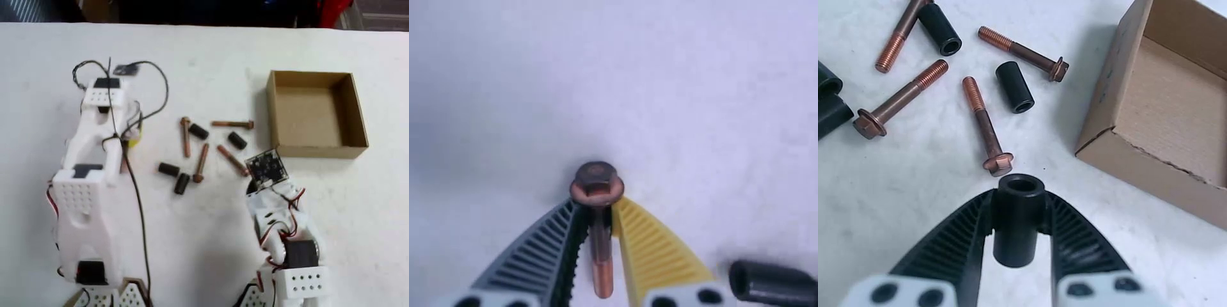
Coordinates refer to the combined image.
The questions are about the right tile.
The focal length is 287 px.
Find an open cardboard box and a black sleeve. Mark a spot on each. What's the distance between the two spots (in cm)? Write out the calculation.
Open cardboard box: pixel (1109, 122), depth ≈ 16.9 cm
Black sleeve: pixel (1017, 231), depth ≈ 12.0 cm
Difference across the image ≈ 7.2 cm
Depth difference = 16.9 - 12.0 = 4.9 cm
Distance = √(difference across the image² + depth difference²) = √(7.2² + 4.9²) = 8.7 cm
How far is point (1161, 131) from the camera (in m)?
0.242
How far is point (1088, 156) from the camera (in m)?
0.201
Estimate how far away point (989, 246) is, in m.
0.176
